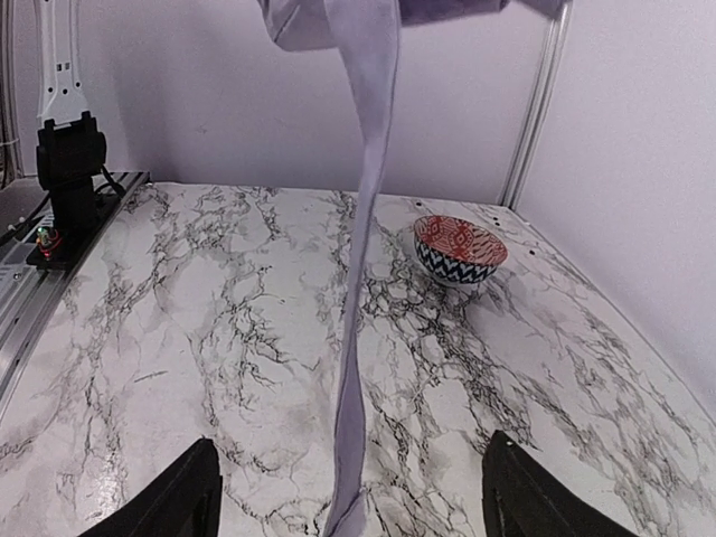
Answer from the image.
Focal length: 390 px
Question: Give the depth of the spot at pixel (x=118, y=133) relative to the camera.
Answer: 57.8cm

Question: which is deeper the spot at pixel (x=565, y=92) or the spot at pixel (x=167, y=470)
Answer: the spot at pixel (x=565, y=92)

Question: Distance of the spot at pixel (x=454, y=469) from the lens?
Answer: 24.6cm

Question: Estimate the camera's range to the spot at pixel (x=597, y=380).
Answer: 34.2cm

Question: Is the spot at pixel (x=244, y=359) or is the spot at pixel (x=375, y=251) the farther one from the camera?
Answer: the spot at pixel (x=375, y=251)

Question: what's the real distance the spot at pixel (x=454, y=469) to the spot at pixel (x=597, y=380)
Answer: 21.4cm

